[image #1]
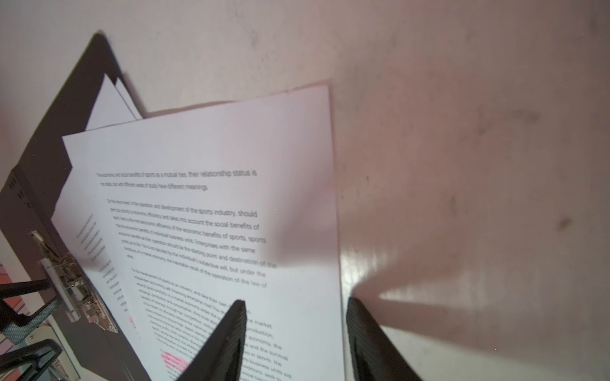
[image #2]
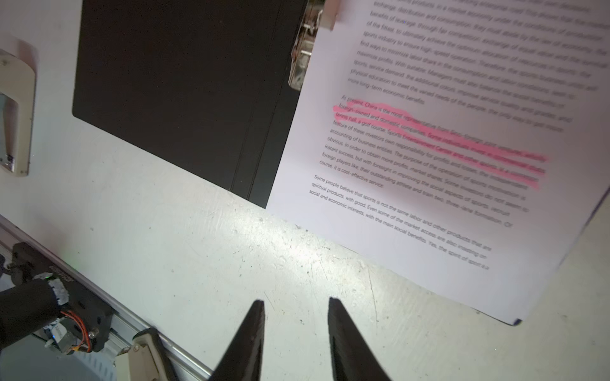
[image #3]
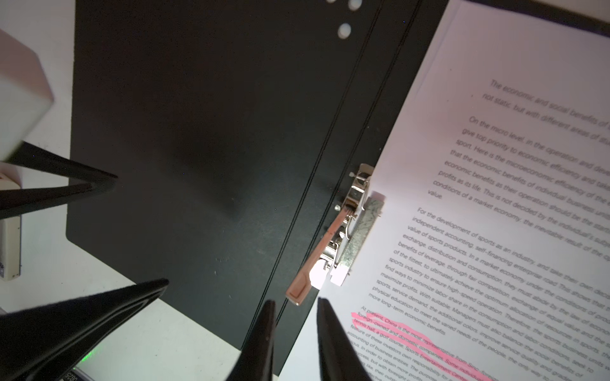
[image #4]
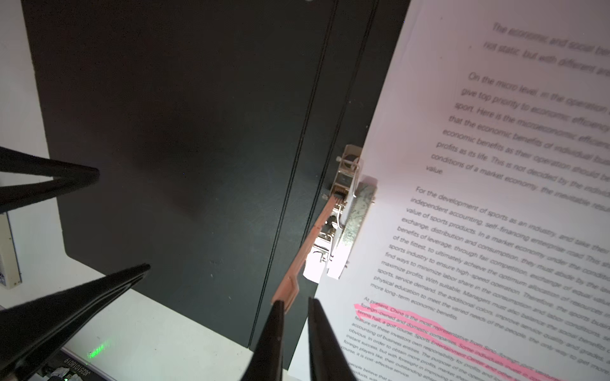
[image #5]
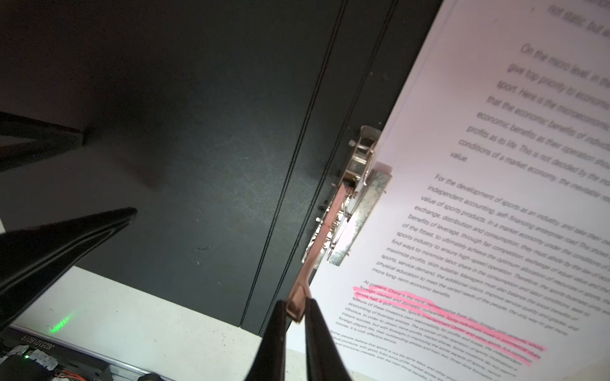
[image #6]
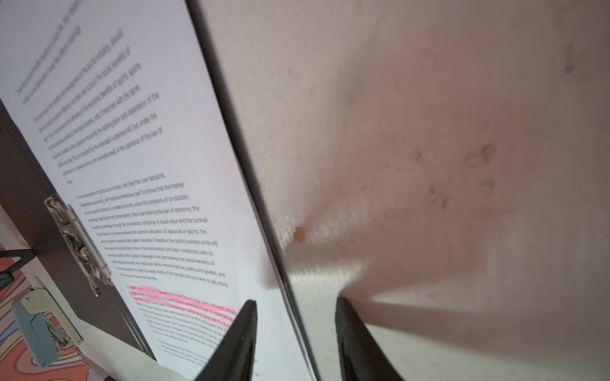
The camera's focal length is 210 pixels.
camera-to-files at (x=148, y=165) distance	118 mm
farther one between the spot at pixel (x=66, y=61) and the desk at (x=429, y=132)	the spot at pixel (x=66, y=61)
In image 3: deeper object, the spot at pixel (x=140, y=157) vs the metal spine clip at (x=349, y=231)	the spot at pixel (x=140, y=157)
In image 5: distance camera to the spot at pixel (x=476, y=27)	86 mm
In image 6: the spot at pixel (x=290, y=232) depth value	94 mm
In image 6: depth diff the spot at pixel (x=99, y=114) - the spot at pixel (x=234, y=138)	32 mm
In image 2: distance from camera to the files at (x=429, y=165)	162 mm
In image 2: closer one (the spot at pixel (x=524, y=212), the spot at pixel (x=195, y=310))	the spot at pixel (x=524, y=212)
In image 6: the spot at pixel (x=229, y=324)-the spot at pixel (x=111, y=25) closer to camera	the spot at pixel (x=111, y=25)
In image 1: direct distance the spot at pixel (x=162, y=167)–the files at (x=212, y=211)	40 mm
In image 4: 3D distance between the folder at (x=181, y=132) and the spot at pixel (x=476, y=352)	254 mm
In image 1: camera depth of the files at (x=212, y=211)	118 mm
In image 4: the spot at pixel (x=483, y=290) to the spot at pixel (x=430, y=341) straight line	53 mm
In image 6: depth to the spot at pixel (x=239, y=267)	118 mm
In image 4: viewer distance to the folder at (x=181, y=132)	157 mm
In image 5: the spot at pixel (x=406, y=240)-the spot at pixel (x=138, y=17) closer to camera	the spot at pixel (x=138, y=17)
